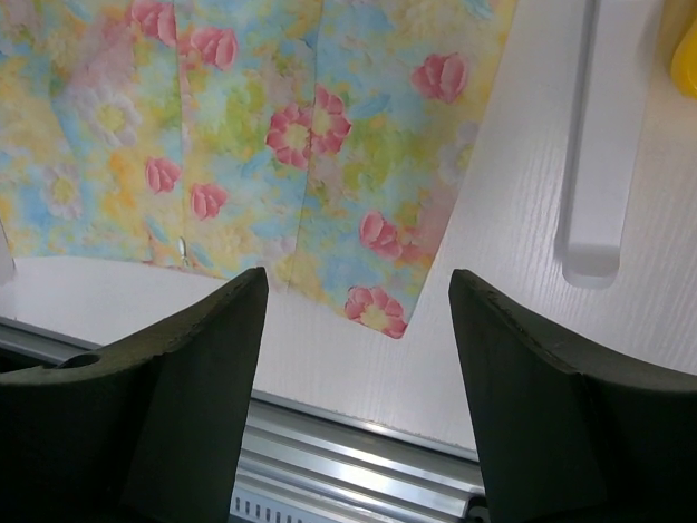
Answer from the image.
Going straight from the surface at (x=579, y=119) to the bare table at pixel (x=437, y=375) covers 19 centimeters.
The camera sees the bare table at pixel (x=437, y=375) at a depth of 32 centimeters.
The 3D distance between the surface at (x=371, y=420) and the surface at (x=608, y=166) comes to 25 centimeters.
